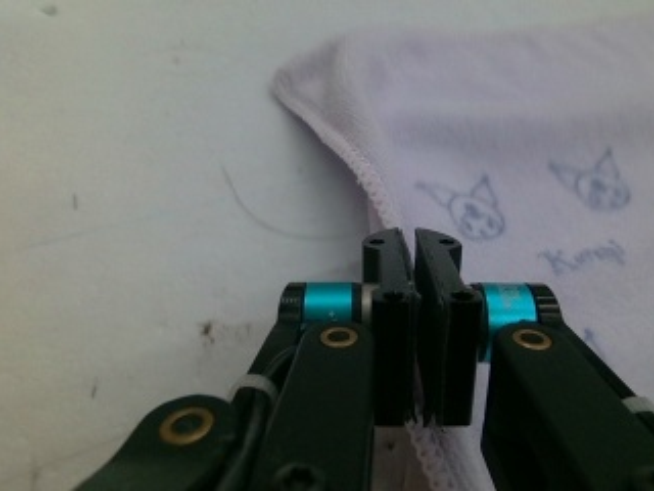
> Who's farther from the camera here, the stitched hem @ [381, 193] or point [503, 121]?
Point [503, 121] sits farther back.
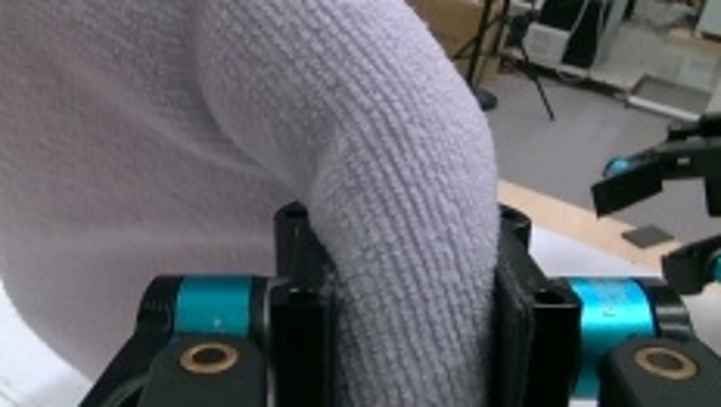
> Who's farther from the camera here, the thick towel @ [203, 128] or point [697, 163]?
Point [697, 163] sits farther back.
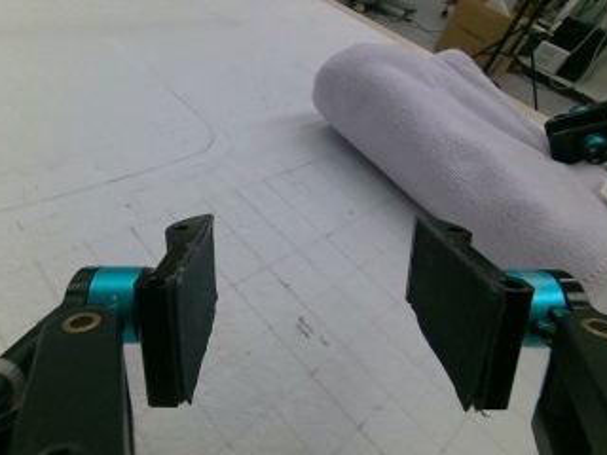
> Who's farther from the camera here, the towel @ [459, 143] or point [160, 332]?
The towel @ [459, 143] sits farther back.
